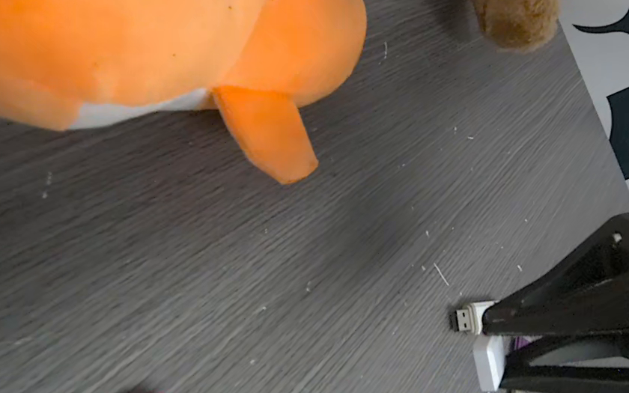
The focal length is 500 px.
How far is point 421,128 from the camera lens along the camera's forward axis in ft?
1.066

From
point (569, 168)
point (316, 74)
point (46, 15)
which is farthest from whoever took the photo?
point (569, 168)

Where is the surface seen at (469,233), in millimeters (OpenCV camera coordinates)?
(106, 23, 324)

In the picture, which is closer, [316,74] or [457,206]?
[316,74]

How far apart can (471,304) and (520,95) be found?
0.216m

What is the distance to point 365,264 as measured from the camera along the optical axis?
26.0cm

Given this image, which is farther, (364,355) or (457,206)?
(457,206)

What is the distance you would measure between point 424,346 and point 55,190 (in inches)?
7.24

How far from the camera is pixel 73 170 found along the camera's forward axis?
0.194m

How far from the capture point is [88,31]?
128 millimetres

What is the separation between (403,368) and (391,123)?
136 mm

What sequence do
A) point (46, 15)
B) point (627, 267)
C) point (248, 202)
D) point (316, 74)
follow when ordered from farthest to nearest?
point (248, 202)
point (316, 74)
point (627, 267)
point (46, 15)

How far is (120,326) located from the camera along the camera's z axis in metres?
0.187

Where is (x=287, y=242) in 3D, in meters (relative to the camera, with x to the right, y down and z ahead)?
(-0.010, 0.020, 0.237)

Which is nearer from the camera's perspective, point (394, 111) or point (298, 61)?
point (298, 61)

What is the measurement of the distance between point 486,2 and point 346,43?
17.7 cm

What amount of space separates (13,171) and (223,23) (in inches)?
3.25

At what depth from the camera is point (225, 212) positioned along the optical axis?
22.3 centimetres

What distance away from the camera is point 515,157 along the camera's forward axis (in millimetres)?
392

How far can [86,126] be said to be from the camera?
0.147 meters

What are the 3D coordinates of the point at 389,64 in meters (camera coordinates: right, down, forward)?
(0.050, -0.079, 0.321)

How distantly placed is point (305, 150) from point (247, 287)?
60 mm

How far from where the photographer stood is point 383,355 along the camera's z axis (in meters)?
0.250
